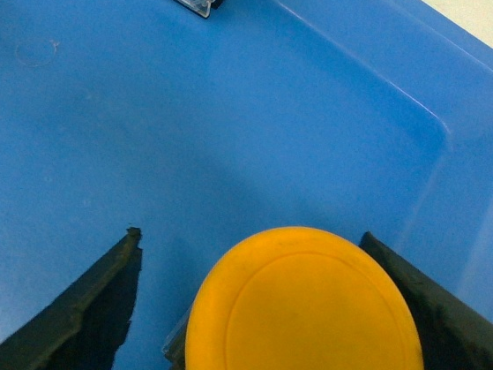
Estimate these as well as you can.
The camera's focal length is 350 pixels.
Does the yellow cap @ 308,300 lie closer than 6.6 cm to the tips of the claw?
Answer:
yes
